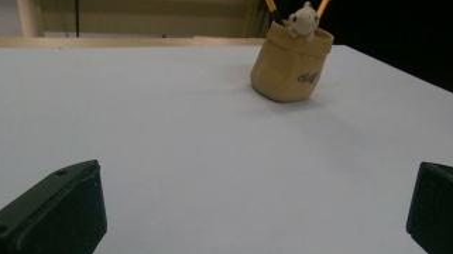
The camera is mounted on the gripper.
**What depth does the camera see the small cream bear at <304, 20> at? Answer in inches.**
Around 12.0 inches.

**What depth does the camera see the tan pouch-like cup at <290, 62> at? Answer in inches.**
Around 13.2 inches.

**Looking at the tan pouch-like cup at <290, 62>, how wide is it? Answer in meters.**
Around 0.075 meters.

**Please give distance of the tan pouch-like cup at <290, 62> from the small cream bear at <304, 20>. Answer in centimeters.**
Around 4.5 centimeters.

